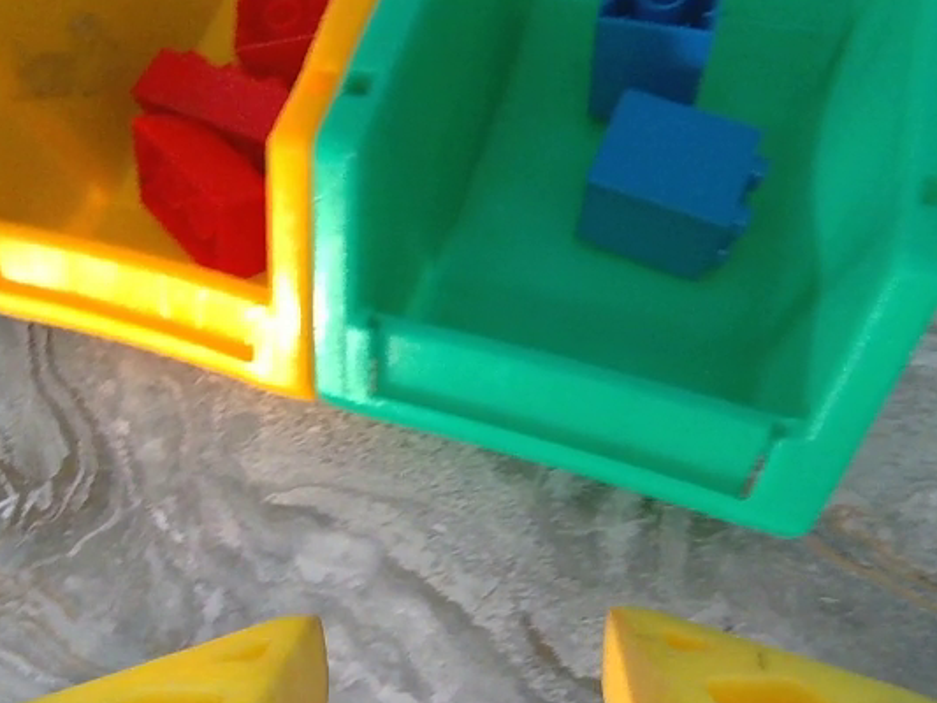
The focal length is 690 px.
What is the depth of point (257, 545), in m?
0.198
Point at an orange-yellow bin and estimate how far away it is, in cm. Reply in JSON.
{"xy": [20, 58], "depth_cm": 19.3}
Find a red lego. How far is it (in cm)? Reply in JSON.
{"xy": [199, 187], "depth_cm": 19.3}
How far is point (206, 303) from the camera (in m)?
0.175
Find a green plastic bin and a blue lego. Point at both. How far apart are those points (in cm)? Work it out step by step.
Green plastic bin: pixel (457, 60), depth ≈ 18.0 cm
Blue lego: pixel (675, 173), depth ≈ 17.7 cm
Difference in the image plane ≈ 6.4 cm
Depth difference = 18.0 - 17.7 = 0.3 cm
Distance = √(difference in the image plane² + depth difference²) = √(6.4² + 0.3²) = 6.4 cm
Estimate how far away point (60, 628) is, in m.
0.198
